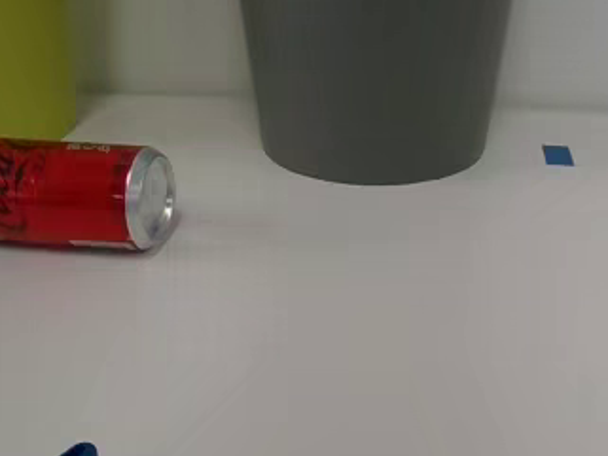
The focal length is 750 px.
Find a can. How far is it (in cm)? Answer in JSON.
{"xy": [19, 192], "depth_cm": 35.8}
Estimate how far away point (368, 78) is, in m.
0.431
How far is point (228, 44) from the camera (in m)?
0.606
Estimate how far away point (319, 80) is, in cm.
43.7
